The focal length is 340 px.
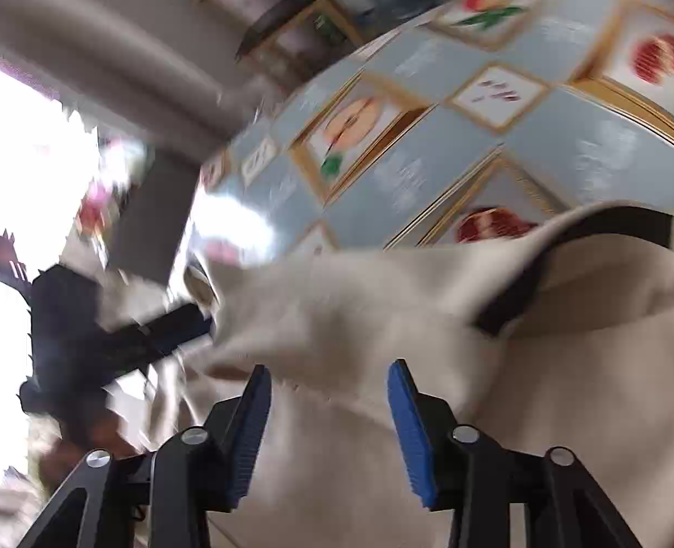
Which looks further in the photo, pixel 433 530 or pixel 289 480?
pixel 289 480

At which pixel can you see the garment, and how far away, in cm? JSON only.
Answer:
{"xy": [440, 343], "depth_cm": 15.0}

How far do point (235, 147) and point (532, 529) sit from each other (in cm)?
51.9

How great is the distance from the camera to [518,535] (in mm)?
97

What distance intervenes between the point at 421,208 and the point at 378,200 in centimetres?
3.8

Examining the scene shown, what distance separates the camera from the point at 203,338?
0.235m

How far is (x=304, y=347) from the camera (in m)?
0.195

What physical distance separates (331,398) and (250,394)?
10.6cm

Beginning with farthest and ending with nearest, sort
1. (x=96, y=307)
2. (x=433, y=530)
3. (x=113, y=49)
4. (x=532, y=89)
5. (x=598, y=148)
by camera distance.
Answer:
(x=113, y=49) → (x=96, y=307) → (x=532, y=89) → (x=598, y=148) → (x=433, y=530)

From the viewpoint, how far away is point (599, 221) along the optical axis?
124 millimetres

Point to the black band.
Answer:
(521, 289)

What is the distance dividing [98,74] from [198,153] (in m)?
0.672

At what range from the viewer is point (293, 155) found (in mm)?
347

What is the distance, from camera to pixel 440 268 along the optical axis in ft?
0.550

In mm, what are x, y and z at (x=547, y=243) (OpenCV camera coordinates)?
(96, -15, 132)

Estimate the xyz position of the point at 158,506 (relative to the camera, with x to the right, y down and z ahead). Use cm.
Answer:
(-3.5, 4.5, 4.7)

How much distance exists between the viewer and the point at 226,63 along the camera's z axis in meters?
1.334

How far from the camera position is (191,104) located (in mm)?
1452

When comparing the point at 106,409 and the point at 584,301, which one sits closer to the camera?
the point at 584,301
